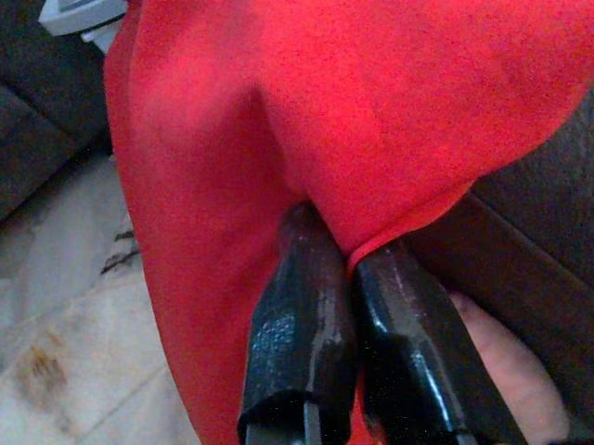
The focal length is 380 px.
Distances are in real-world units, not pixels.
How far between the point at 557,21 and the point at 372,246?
2.02 inches

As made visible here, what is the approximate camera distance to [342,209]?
0.070 m

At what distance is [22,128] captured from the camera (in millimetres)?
837

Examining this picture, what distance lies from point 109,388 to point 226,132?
29.09 inches

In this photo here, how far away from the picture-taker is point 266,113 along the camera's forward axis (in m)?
0.081

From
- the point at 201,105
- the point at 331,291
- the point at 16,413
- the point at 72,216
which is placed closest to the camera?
the point at 331,291

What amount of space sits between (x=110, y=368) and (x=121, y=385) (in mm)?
45

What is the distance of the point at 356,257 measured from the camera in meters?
0.067

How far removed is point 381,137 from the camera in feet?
0.230

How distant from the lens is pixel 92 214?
0.927 m

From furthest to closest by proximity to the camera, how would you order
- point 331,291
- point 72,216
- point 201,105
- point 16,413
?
point 72,216, point 16,413, point 201,105, point 331,291

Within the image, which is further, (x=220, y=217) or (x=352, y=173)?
(x=220, y=217)

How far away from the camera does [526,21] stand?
6.6 centimetres

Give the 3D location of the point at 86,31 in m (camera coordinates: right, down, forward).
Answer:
(-0.307, -0.277, 0.549)

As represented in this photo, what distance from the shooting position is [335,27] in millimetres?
76

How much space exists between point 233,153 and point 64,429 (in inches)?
31.55

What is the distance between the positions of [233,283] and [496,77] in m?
0.086

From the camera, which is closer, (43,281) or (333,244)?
(333,244)

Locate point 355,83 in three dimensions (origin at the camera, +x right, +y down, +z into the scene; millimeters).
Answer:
(12, -26, 73)

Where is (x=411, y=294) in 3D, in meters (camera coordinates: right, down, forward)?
(0.019, 0.012, 0.060)

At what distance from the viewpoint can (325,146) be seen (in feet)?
0.233

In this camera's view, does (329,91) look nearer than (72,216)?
Yes

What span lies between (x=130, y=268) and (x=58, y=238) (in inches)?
11.16
